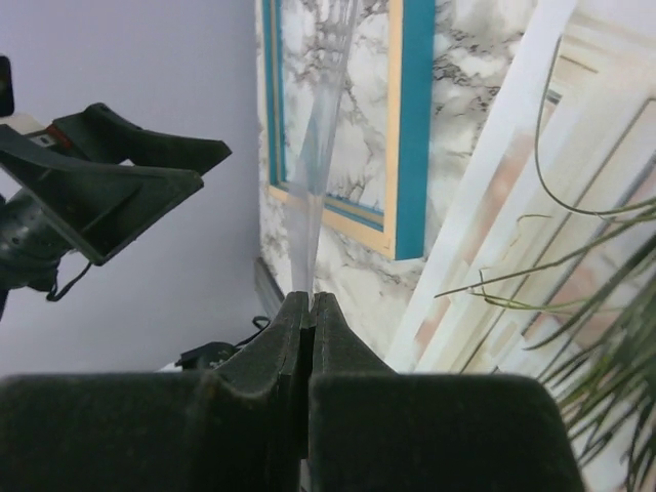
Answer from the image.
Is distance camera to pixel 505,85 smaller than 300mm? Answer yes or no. Yes
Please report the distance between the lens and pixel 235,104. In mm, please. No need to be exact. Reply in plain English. The depth of pixel 235,104 is 683mm.
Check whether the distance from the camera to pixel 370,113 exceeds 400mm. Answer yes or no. No
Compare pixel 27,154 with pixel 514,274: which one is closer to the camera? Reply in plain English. Out of pixel 27,154 and pixel 514,274, closest to the camera is pixel 514,274.
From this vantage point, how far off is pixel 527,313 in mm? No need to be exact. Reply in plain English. Seen from the camera, pixel 527,313 lies at a depth of 173mm.
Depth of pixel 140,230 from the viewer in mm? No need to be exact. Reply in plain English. In this image, the depth of pixel 140,230 is roughly 276mm.
